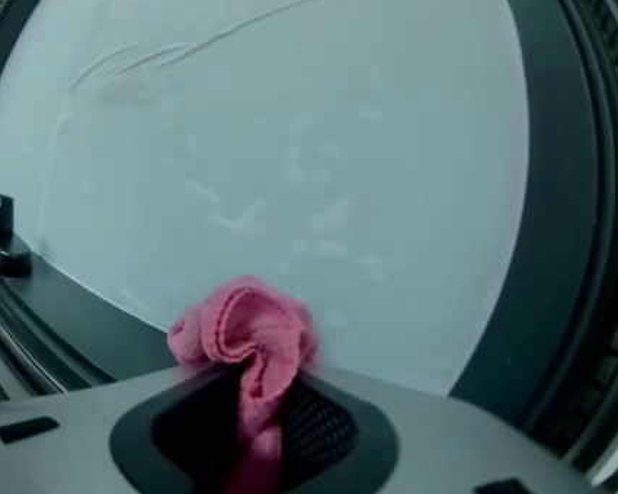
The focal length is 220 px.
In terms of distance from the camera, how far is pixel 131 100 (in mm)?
107

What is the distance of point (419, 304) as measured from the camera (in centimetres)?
12.0

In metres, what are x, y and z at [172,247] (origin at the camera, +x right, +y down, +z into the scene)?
(-0.084, 0.000, 0.118)

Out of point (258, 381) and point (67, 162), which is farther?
point (67, 162)

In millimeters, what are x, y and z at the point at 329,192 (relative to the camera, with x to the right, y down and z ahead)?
(11, -28, 115)

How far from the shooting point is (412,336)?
12.3 centimetres

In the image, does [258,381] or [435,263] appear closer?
[258,381]

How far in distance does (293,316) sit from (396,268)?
2.37 inches

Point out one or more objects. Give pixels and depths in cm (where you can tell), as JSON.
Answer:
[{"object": "handle", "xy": [7, 253]}, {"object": "cloth", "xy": [243, 327], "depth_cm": 9.7}]

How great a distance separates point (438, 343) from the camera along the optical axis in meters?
0.123

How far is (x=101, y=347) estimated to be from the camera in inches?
3.34

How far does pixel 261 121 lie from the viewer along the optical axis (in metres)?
0.111

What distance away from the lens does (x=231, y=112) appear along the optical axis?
0.111 meters

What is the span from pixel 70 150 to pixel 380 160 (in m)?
0.237

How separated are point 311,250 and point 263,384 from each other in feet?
0.229

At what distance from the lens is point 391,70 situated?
0.108m

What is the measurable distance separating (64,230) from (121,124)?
0.349 ft
